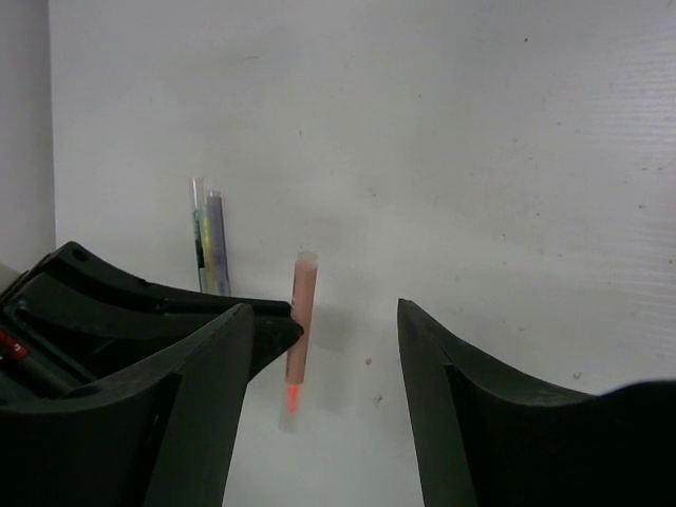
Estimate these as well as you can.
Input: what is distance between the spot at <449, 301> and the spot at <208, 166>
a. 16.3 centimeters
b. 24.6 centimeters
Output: b
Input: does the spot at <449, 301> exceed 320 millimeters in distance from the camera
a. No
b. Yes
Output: a
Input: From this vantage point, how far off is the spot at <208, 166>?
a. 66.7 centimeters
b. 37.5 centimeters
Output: b
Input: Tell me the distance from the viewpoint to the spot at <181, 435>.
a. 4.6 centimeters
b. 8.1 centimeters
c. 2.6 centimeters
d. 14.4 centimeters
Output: b
